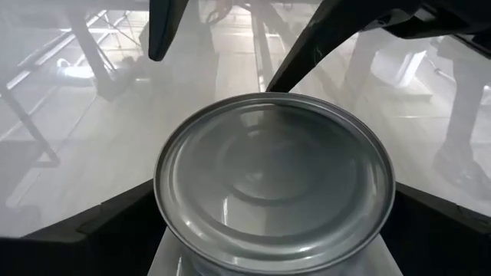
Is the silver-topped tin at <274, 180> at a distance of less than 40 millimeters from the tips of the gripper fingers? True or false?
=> True.
